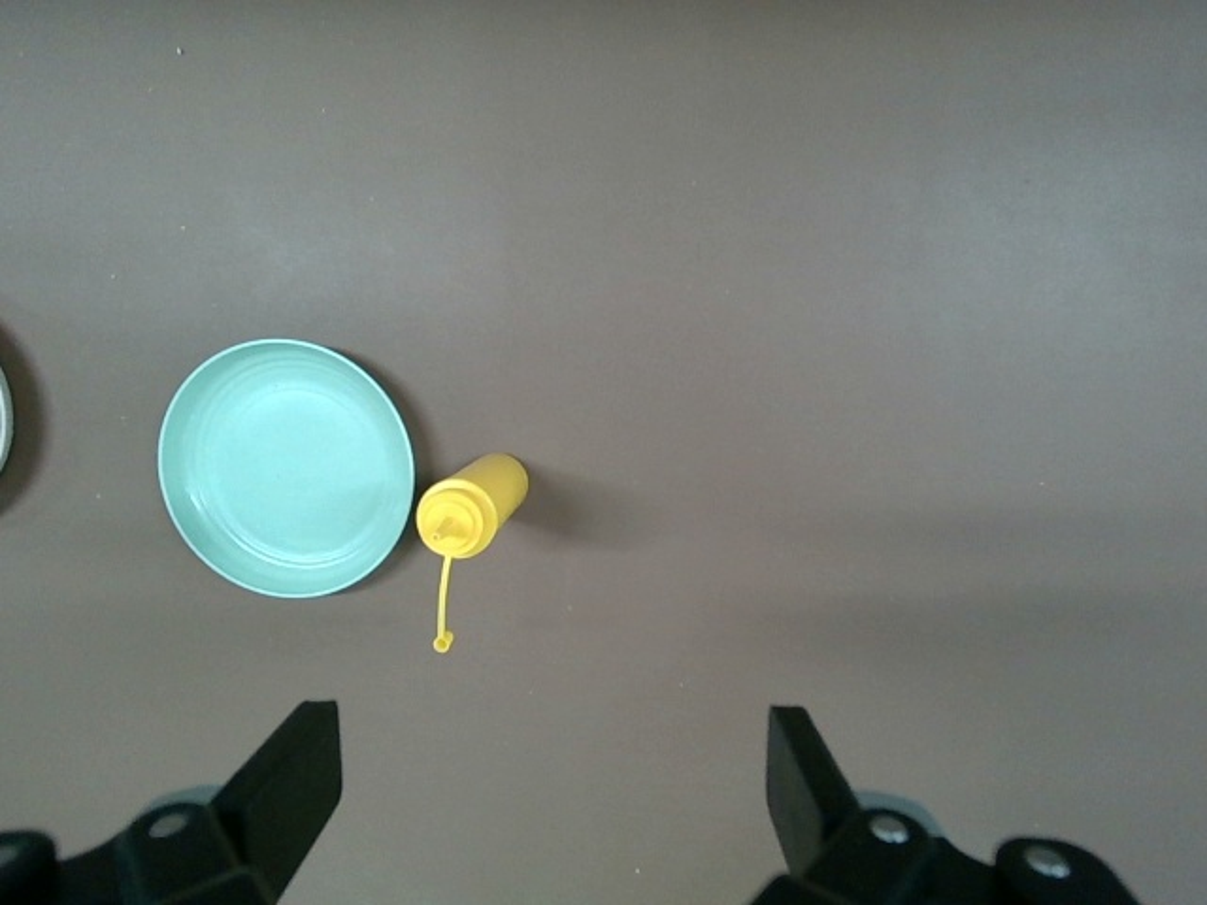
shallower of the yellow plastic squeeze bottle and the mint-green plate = yellow plastic squeeze bottle
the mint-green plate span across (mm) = 196
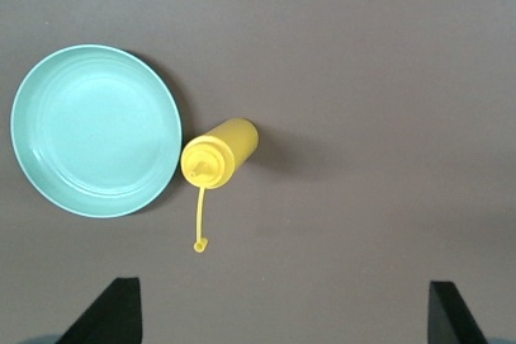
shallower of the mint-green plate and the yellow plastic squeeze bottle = yellow plastic squeeze bottle
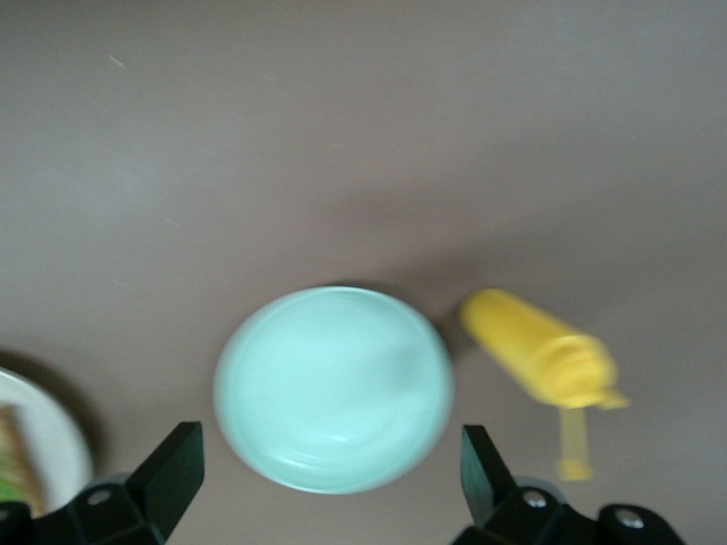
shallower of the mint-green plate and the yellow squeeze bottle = yellow squeeze bottle
